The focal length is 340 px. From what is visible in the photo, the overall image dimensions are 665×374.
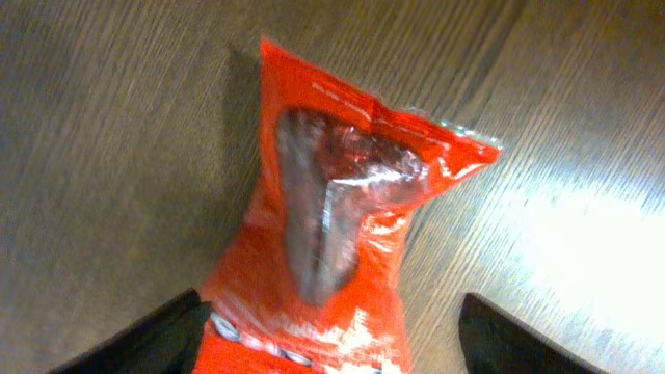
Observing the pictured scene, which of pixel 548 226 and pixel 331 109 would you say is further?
pixel 548 226

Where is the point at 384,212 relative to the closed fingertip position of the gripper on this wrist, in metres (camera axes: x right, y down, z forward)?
(0.025, -0.023, 0.056)

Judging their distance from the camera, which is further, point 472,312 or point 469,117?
point 469,117

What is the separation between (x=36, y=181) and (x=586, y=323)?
12.07 inches

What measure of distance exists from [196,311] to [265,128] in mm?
83

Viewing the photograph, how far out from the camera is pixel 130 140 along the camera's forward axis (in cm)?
17.4

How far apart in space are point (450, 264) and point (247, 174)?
0.388ft

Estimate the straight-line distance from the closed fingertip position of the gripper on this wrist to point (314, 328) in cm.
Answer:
5.7

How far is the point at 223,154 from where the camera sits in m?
0.176

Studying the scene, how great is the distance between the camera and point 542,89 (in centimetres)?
17.4

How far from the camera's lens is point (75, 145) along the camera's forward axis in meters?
0.174

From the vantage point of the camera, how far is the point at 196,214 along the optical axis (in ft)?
0.584

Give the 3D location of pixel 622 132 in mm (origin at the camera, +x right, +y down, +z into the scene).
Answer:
(155, -28, 177)

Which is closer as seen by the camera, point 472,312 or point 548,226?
point 472,312

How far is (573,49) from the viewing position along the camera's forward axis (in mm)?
173

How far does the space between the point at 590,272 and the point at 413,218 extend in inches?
4.07

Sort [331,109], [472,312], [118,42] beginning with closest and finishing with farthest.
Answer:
[472,312] → [331,109] → [118,42]

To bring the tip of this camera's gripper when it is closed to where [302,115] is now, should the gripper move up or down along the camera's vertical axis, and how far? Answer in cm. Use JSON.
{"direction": "up", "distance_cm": 6.3}

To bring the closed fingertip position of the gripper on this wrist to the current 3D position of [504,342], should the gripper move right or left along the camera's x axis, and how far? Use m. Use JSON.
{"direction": "right", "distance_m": 0.037}

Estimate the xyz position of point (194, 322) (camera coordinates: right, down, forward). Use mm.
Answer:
(-36, 36, 89)

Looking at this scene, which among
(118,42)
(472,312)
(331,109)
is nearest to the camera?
(472,312)

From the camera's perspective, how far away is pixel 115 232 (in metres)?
0.178

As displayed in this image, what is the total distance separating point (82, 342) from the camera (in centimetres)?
18.3

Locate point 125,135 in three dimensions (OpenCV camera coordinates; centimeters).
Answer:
(-10.6, -2.6, 17.4)

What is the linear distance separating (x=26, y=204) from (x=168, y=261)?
80 millimetres

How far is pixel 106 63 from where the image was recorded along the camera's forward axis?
17.1 centimetres

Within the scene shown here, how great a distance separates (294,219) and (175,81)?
98 millimetres
